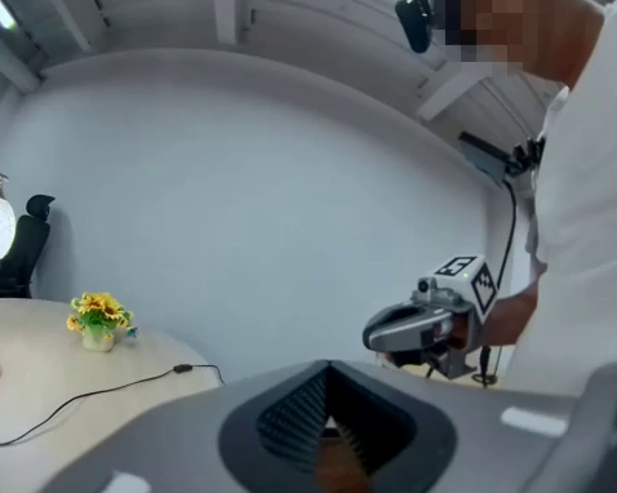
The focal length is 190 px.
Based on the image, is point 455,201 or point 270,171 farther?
point 455,201

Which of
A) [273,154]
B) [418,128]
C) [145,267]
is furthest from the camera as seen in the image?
[418,128]

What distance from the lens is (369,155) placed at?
4.001ft

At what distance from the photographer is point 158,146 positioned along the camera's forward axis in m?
0.886

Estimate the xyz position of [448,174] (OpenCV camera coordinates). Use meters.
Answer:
(1.176, -0.634, 1.412)

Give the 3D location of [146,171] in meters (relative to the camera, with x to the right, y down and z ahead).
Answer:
(-0.876, -0.431, 0.864)

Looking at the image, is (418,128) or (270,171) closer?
(270,171)

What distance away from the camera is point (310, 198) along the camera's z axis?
109.4 centimetres

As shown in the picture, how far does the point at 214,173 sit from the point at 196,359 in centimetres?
89.0

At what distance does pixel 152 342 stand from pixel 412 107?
2.118 meters

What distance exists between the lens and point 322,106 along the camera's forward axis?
1158 millimetres

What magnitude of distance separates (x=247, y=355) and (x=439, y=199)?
68.10 inches

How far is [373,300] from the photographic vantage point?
3.777 feet

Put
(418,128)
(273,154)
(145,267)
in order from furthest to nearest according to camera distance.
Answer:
1. (418,128)
2. (273,154)
3. (145,267)

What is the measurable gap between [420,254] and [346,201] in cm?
65.7

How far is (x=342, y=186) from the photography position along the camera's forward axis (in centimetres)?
115.0

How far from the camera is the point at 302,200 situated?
1.082 meters

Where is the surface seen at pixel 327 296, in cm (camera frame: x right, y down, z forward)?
(10.7, 28.3, 107.8)

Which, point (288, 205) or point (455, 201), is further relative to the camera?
point (455, 201)

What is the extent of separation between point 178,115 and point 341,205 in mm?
1111

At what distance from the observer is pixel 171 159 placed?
0.906 meters

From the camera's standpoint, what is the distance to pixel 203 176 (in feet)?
3.124

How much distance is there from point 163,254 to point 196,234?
0.685 feet
